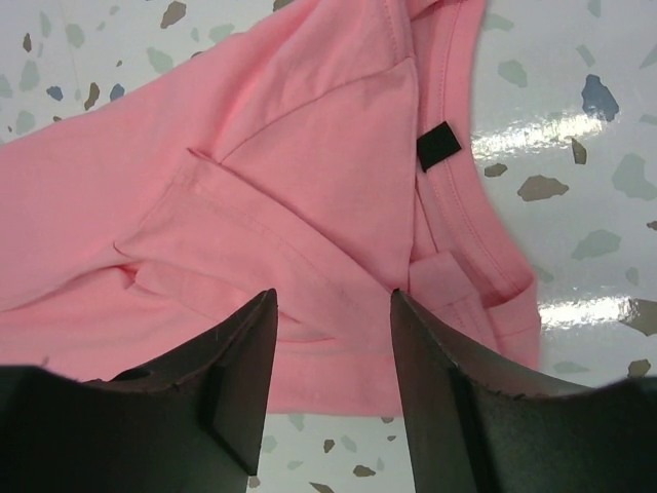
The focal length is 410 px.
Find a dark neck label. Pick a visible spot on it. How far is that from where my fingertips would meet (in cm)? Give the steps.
Where the fingertips would meet: at (332, 301), depth ≈ 14.9 cm
Dark neck label: at (438, 147), depth ≈ 19.8 cm
Forward = object depth − fingertip depth = 19.8 − 14.9 = 4.9 cm
Right of the fingertips ≈ 5.1 cm
Down from the fingertips ≈ -7.0 cm
Distance = √(forward² + right² + down²) = √(4.9² + 5.1² + (-7.0)²) = 10.0 cm
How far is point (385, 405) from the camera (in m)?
0.23
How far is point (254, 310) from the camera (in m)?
0.12
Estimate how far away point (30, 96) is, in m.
0.29
